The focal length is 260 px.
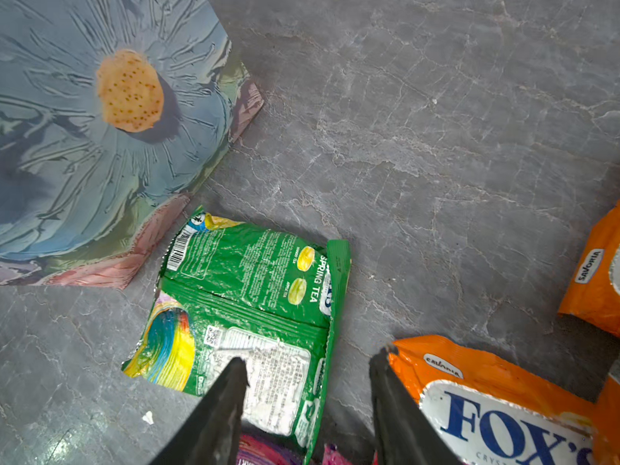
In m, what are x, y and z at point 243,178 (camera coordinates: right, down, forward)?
(-0.060, -0.046, 0.237)

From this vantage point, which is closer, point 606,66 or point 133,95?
point 133,95

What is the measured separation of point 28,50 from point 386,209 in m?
0.203

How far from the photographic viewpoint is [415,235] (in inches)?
7.93

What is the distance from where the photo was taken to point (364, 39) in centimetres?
24.1

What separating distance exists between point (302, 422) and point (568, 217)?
0.225 metres

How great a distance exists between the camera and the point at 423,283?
0.638ft

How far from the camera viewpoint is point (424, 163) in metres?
0.210

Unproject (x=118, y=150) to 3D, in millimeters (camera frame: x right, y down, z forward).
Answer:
(-99, -40, 132)

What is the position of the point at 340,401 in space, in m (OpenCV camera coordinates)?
(0.022, 0.112, 0.192)

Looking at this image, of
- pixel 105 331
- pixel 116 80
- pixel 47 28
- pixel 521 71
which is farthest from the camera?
pixel 105 331

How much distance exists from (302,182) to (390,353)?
0.140 m

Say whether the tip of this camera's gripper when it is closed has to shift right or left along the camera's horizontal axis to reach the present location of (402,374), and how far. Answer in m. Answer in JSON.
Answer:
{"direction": "right", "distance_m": 0.061}

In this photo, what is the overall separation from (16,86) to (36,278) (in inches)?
4.75

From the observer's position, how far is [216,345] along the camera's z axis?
18.3cm

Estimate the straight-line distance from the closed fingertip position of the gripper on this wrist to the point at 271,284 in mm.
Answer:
95

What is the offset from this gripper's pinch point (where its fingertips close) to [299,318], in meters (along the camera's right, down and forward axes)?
(-0.004, 0.008, 0.086)

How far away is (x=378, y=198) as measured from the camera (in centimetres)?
21.1

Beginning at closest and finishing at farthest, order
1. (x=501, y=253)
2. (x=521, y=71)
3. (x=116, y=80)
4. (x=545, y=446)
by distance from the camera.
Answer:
(x=116, y=80) → (x=545, y=446) → (x=501, y=253) → (x=521, y=71)

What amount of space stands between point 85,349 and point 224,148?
0.685ft

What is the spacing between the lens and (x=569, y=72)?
204 millimetres

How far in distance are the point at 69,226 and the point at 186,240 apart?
0.077 m

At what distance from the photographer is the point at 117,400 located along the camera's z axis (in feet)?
0.721

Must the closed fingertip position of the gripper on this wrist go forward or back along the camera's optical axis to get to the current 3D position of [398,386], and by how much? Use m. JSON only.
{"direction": "back", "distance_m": 0.020}

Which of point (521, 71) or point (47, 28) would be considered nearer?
point (47, 28)

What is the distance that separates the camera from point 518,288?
18.3cm
